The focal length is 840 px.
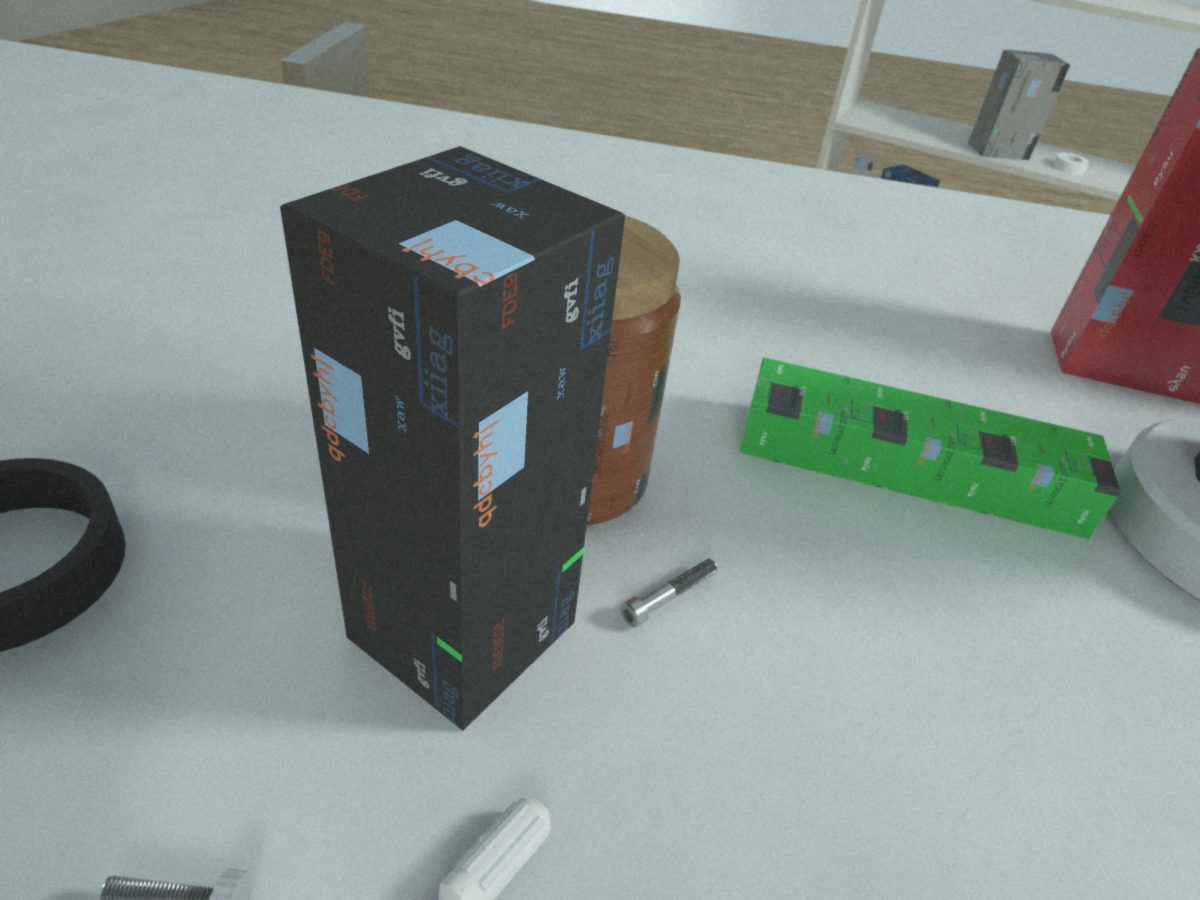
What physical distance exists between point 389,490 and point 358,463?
0.048ft

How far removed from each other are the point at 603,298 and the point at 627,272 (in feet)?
0.286

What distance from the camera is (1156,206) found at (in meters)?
0.493

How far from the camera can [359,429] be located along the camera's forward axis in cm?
26.0

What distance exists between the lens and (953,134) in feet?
5.165

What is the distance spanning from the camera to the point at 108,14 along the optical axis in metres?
3.316

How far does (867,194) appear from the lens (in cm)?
78.2

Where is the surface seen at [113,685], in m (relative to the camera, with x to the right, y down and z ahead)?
(-0.188, 0.091, 0.323)

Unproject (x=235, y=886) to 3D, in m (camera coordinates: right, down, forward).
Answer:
(-0.111, 0.133, 0.255)

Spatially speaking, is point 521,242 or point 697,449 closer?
point 521,242

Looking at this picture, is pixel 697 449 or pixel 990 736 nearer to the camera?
pixel 990 736

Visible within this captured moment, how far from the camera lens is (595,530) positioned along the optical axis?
1.353 feet

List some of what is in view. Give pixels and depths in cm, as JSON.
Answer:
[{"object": "bolt", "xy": [665, 593], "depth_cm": 37.3}]

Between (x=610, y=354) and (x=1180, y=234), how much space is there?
385 millimetres

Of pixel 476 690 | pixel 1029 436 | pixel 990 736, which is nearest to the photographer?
pixel 476 690

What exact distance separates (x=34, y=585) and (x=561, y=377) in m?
0.231

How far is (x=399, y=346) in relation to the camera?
0.225 metres

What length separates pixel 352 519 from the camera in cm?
29.3
